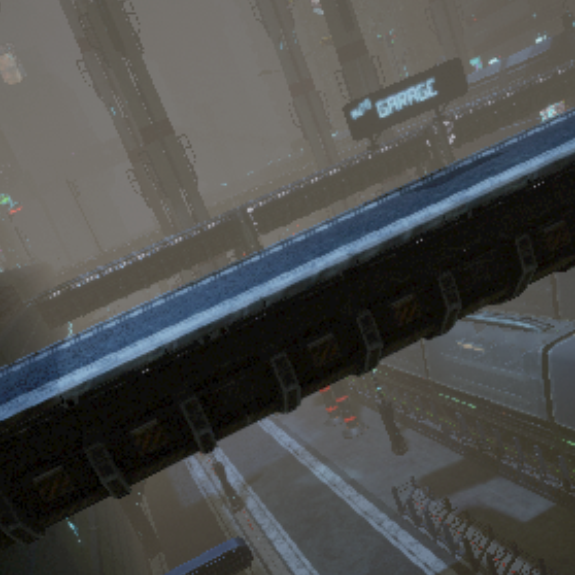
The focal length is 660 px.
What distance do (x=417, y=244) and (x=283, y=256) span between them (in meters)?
2.32

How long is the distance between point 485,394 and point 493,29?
5588 centimetres

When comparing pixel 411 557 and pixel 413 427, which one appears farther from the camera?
pixel 413 427

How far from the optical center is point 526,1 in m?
67.6

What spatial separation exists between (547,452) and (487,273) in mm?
16634

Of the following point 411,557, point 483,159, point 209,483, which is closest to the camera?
point 483,159

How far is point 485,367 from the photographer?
2584 cm

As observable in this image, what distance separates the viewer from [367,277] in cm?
901

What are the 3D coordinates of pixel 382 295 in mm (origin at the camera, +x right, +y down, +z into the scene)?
(1421, 208, 10087)

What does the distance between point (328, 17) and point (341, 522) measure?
38.2 metres

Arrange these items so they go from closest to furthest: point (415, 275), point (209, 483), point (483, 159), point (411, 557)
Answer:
point (415, 275) < point (483, 159) < point (411, 557) < point (209, 483)

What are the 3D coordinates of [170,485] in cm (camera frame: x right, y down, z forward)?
(-659, 1124, 3549)

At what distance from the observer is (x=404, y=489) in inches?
943

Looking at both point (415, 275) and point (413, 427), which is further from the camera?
point (413, 427)

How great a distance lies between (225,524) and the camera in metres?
28.6

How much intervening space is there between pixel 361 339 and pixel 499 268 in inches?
94.1

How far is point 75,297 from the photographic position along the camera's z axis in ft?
121

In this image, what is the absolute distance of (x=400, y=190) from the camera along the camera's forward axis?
524 inches

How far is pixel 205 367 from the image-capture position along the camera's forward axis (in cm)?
843

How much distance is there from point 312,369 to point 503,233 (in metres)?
3.75

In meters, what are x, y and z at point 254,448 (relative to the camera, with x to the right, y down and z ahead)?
(-1.86, 9.23, 36.07)

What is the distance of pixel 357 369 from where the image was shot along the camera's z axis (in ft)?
33.1
